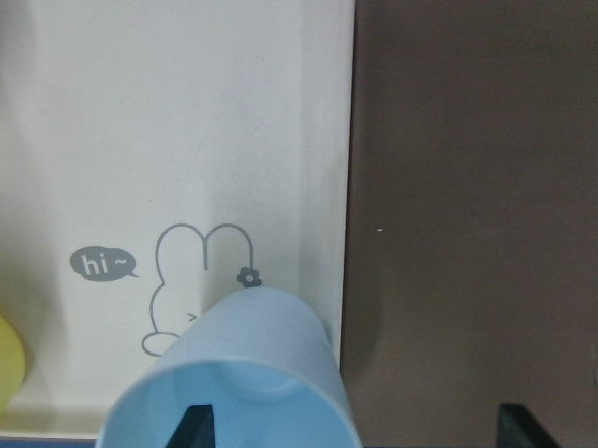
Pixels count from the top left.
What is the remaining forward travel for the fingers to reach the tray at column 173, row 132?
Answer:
About 0.04 m.
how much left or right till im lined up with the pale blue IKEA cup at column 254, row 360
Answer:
Left: 0.03 m.
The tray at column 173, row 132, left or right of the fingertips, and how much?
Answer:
Left: 0.07 m.
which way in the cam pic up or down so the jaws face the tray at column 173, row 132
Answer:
Up.
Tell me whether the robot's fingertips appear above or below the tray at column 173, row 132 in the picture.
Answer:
Below.
